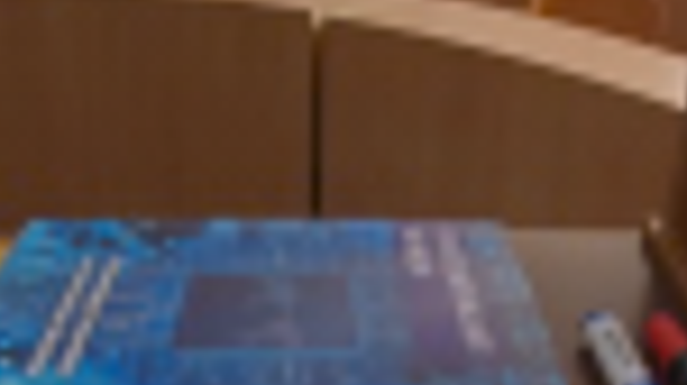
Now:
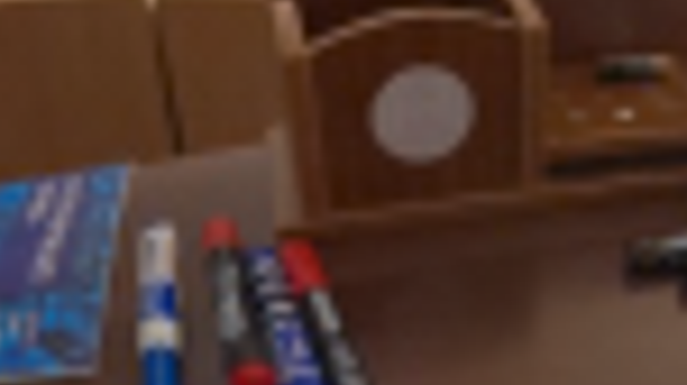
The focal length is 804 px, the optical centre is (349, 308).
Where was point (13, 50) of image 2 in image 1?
[154, 45]
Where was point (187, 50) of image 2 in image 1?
[346, 80]
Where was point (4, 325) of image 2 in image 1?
out of view
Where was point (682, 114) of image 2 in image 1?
out of view
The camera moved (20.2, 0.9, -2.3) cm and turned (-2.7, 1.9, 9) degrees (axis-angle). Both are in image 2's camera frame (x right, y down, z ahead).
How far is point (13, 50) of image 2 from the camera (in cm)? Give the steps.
Same point in image 1: (154, 45)
Lens distortion: too large to triangulate
Depth ≈ 175.7 cm
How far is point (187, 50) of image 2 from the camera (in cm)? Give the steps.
Same point in image 1: (346, 80)
Lens distortion: too large to triangulate
Depth ≈ 155.5 cm
